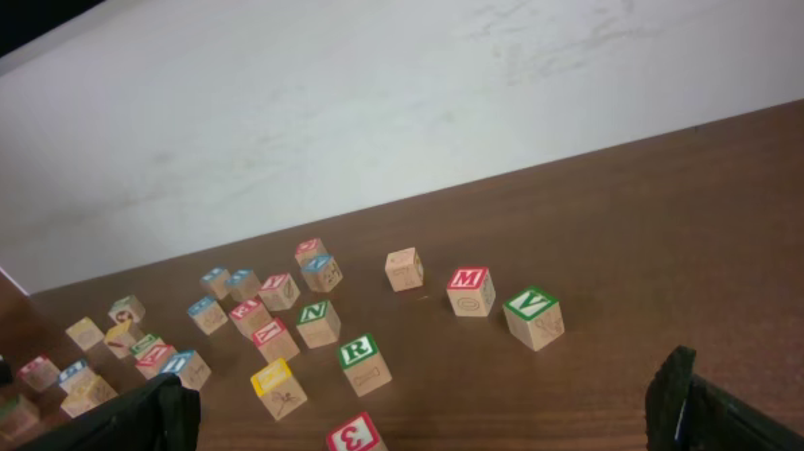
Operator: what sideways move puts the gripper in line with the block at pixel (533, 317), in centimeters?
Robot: From here, 9.3 cm right.
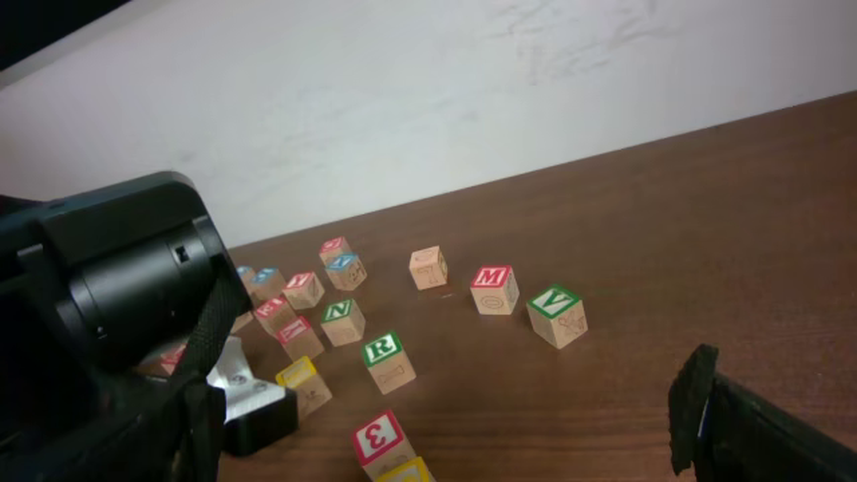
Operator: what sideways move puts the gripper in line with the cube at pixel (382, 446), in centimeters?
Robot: From here, 2.7 cm left.
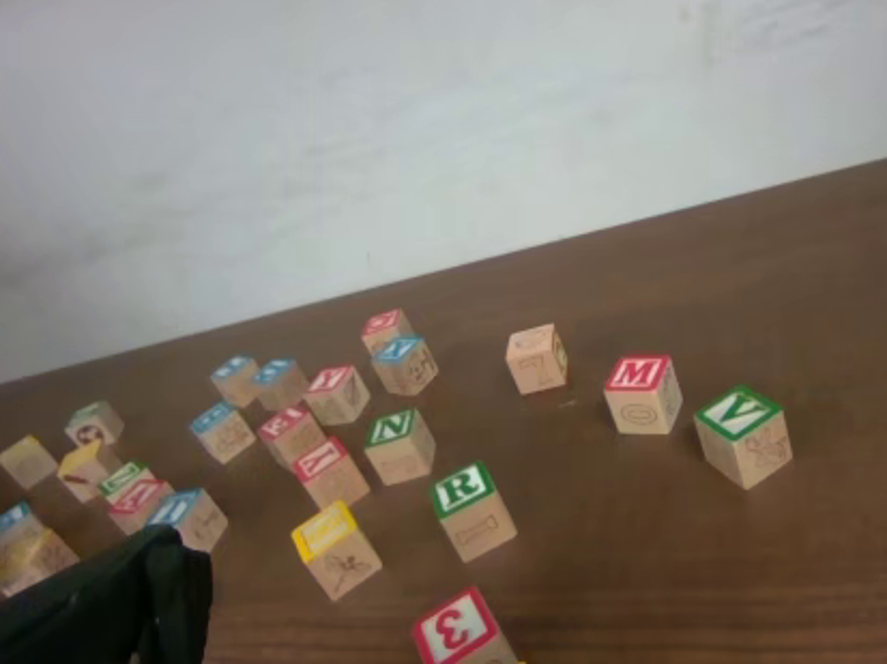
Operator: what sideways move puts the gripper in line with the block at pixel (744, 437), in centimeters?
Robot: From here, 9.3 cm right.
